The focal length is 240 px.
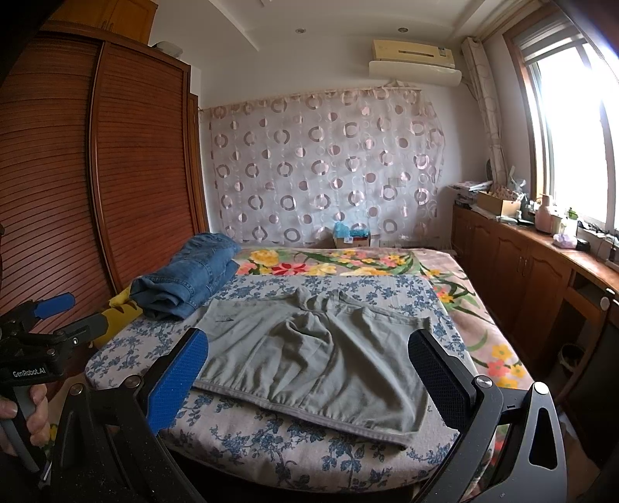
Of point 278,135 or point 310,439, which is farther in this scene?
point 278,135

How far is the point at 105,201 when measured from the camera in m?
0.683

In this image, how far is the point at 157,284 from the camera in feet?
1.034

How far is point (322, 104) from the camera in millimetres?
1768

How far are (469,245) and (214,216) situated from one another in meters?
2.305

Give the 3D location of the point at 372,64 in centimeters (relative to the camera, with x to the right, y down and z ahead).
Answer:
(55.8, -167.0, 140.8)

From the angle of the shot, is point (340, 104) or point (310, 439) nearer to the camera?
point (310, 439)

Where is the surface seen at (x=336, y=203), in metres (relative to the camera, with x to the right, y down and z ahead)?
(0.282, -0.572, 2.045)

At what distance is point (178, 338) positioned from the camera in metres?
0.275

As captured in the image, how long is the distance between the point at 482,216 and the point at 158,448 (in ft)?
6.326

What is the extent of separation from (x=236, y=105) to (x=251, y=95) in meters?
0.169

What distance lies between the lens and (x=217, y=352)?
0.785 ft

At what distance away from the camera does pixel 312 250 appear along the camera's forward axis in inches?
52.93

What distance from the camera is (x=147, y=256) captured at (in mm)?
956

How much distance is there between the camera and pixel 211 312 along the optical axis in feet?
1.061

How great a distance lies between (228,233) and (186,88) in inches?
57.36

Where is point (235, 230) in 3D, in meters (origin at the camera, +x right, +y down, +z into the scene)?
(-0.652, -0.375, 2.280)

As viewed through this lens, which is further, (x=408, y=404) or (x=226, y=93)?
(x=226, y=93)

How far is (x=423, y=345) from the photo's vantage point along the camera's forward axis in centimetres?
9.0

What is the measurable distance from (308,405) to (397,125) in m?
2.180

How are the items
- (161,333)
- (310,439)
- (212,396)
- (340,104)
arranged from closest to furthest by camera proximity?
(310,439), (212,396), (161,333), (340,104)

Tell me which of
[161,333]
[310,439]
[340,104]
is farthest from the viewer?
[340,104]

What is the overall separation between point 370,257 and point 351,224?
0.943m
